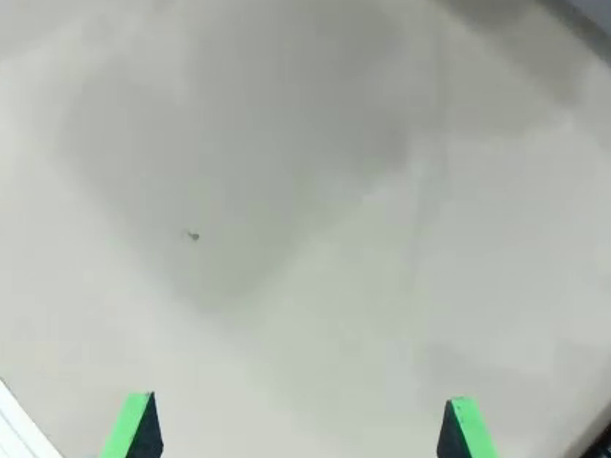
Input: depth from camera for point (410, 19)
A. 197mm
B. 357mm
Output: B
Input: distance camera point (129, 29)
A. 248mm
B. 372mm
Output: B
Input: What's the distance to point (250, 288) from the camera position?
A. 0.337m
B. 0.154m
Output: A
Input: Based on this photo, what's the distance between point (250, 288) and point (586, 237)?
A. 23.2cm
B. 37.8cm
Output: A
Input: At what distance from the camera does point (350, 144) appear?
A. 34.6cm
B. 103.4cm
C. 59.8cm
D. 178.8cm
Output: A
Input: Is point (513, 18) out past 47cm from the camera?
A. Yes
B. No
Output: B
